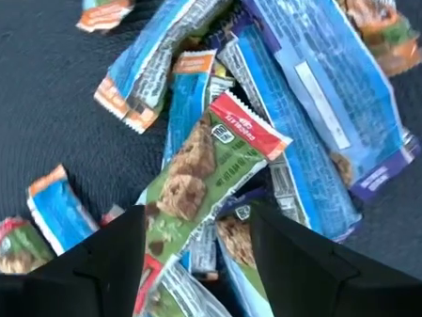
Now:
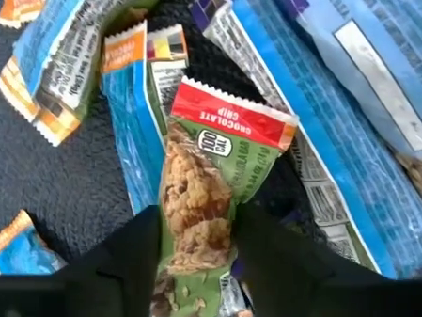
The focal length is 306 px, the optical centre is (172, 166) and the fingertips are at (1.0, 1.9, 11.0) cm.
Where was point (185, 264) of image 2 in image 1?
[169, 205]
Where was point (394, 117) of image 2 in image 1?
[327, 124]
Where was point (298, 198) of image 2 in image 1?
[265, 181]
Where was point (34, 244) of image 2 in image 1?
[65, 190]
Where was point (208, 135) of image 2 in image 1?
[221, 128]
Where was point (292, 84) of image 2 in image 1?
[269, 94]
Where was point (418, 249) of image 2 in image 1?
[338, 218]
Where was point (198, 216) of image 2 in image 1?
[188, 171]
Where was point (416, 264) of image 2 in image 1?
[336, 229]
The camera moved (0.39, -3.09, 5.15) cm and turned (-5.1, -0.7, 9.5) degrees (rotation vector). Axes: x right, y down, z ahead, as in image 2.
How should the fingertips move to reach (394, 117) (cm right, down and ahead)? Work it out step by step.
In image 1: (327, 124)
Lens distortion: small
With the camera's turn undone = (327, 124) rotated by (5.1, 0.7, -9.5) degrees = (323, 69)
Disparity in x = 323 - 394 = -71 px
Pixels from centre = 323 - 172 = 151 px
Depth = (focal length × move right - pixels from centre × move ahead) / disparity = (306 × 0.39 - 151 × 5.15) / (-71) = (119.34 - 777.65) / (-71) = -658.31 / (-71) = 9.3 cm
Right of the camera = (x - centre x) × depth / focal length = (394 - 172) × 9.3 / 306 = 6.7 cm
Down from the camera = (y - centre y) × depth / focal length = (117 - 166) × 9.3 / 306 = -1.5 cm
Offset = (right, down, depth) - fingertips = (6.7, -1.5, 9.3) - (1.0, 1.9, 11.0) = (5.7, -3.4, -1.7) cm
Between the fingers? no
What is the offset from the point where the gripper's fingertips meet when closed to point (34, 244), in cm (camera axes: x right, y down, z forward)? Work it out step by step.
In image 1: (65, 190)
Lens distortion: small
With the camera's turn undone = (65, 190) rotated by (5.1, 0.7, -9.5) degrees = (73, 180)
Disparity in y = 180 - 244 = -64 px
Pixels from centre = 180 - 166 = 14 px
Depth = (focal length × move down - pixels from centre × move ahead) / disparity = (306 × (-3.09) - 14 × 5.15) / (-64) = (-945.54 - 72.1) / (-64) = -1017.64 / (-64) = 15.9 cm
Right of the camera = (x - centre x) × depth / focal length = (34 - 172) × 15.9 / 306 = -7.2 cm
Down from the camera = (y - centre y) × depth / focal length = (244 - 166) × 15.9 / 306 = 4.1 cm
Offset = (right, down, depth) - fingertips = (-7.2, 4.1, 15.9) - (1.0, 1.9, 11.0) = (-8.2, 2.2, 4.9) cm
Between the fingers? no
